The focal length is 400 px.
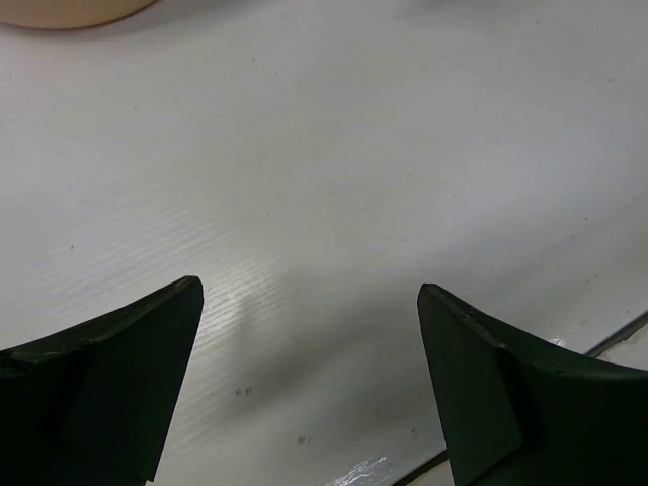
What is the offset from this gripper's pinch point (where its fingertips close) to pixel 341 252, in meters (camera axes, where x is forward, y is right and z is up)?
(0.082, 0.016, 0.013)

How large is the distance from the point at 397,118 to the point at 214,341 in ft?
0.566

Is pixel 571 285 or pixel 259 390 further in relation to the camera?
pixel 571 285

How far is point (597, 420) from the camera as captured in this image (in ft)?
0.175

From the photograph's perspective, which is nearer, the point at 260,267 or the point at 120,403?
the point at 120,403

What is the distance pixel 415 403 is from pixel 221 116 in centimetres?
20.1

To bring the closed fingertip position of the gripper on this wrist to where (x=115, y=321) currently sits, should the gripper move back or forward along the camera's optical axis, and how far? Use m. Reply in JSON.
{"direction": "back", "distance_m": 0.051}

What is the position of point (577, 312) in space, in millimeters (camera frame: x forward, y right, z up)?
(236, 152, -39)

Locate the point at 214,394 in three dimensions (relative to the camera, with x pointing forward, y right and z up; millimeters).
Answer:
(212, -59, -79)

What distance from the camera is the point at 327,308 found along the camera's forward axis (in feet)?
0.737

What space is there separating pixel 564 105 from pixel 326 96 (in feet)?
0.519

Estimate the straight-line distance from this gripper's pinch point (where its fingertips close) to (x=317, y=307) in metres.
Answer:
0.077

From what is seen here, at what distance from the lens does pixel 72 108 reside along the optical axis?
23.4 centimetres

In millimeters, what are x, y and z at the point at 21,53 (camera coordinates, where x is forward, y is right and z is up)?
(238, -182, 117)

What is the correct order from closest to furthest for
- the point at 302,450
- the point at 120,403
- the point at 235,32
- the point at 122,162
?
the point at 120,403, the point at 302,450, the point at 122,162, the point at 235,32

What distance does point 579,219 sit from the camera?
24.7 centimetres

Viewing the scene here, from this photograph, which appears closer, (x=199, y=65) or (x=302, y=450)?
(x=302, y=450)

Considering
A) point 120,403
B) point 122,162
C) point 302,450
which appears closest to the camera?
point 120,403

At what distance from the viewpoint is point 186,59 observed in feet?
0.805

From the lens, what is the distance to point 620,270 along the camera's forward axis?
243 millimetres

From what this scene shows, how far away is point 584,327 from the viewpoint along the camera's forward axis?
0.234 m

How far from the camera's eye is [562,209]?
24.7cm

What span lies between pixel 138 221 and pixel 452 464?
0.647ft

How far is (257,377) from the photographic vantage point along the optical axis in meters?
0.215

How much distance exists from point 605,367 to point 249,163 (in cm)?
20.3

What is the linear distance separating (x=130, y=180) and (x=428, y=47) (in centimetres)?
20.7

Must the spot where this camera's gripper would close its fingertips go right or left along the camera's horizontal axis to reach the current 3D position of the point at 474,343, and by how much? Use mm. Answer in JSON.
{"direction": "right", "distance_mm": 42}
